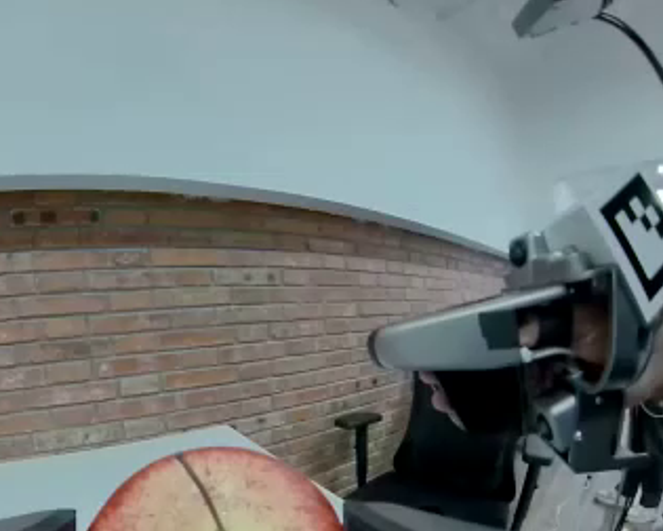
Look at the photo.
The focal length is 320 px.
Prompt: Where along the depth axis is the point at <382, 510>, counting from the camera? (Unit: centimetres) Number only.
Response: 7.7

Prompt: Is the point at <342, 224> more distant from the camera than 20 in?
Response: yep

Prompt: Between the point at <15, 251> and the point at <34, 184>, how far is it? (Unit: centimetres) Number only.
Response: 16.6

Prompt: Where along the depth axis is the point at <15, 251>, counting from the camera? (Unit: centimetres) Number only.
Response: 51.6

